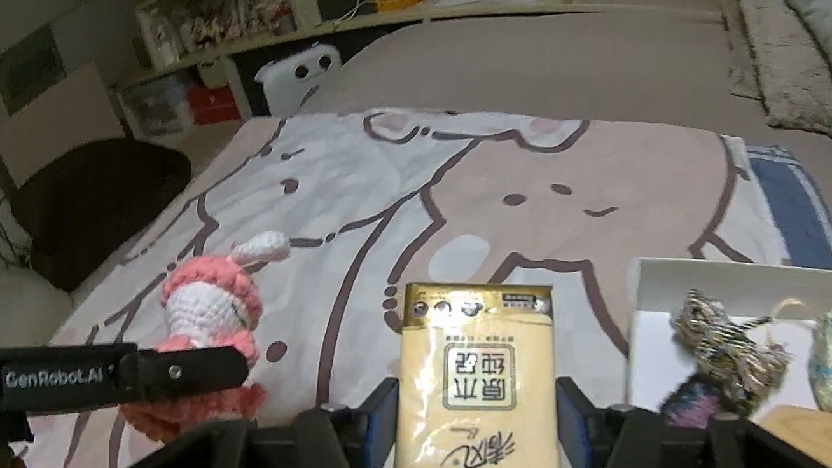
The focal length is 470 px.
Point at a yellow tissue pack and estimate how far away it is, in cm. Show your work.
Pixel: (476, 405)
Opposite edges: (399, 388), (554, 388)
Size in the image = 554 - 399 = 155 px
Real size ~ 4.4 cm
Distance from the camera = focal length * real size / size in the image = 470 * 4.4 / 155 = 13.3 cm
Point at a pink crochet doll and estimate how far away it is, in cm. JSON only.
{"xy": [211, 301], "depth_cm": 18.7}
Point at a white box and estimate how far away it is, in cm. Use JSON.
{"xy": [748, 290], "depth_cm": 31.3}
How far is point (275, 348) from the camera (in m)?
0.36
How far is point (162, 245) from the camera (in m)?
0.47
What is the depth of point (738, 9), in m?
0.73
